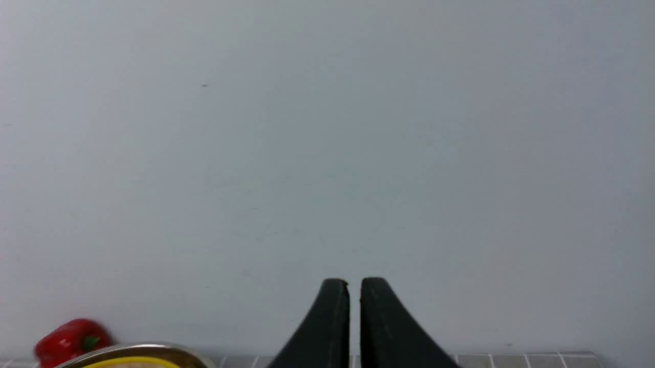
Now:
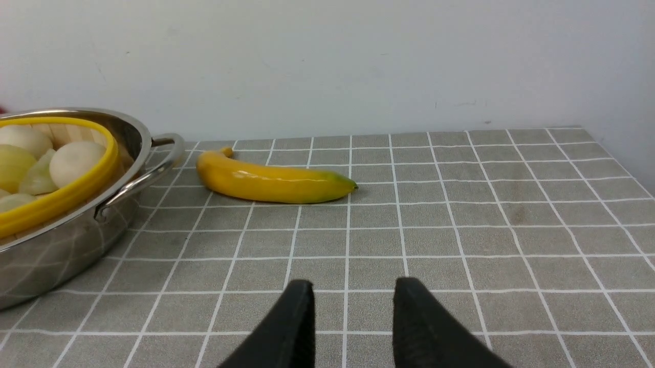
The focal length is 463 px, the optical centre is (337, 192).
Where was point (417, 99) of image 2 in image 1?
[446, 326]
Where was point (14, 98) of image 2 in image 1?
[110, 315]
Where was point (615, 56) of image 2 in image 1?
[616, 302]
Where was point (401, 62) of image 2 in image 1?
[431, 300]
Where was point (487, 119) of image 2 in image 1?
[508, 344]
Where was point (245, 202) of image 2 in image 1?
out of view
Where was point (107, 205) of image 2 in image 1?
out of view
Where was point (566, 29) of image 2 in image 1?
[570, 282]
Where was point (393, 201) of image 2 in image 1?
out of view
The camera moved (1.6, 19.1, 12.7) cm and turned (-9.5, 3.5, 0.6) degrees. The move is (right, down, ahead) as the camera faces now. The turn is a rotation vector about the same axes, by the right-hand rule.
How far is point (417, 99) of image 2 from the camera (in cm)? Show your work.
Match in image 1: (446, 326)
Lens distortion: small
Corrected for the turn = (446, 326) rotated by (9.5, -3.5, -0.6) degrees = (414, 244)
Shift in y = 244 - 99 = 145 px
Pixels from centre = 244 - 192 = 52 px
Depth = (focal length * move down - pixels from centre * move ahead) / shift = (463 * 19.1 - 52 * 12.7) / 145 = (8843.3 - 660.4) / 145 = 8182.9 / 145 = 56.4 cm
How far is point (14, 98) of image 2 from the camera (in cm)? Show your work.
Match in image 1: (110, 315)
Lens distortion: small
Corrected for the turn = (110, 315) rotated by (9.5, -3.5, -0.6) degrees = (82, 241)
Shift in y = 241 - 98 = 143 px
Pixels from centre = 241 - 192 = 49 px
Depth = (focal length * move down - pixels from centre * move ahead) / shift = (463 * 19.1 - 49 * 12.7) / 143 = (8843.3 - 622.3) / 143 = 8221 / 143 = 57.5 cm
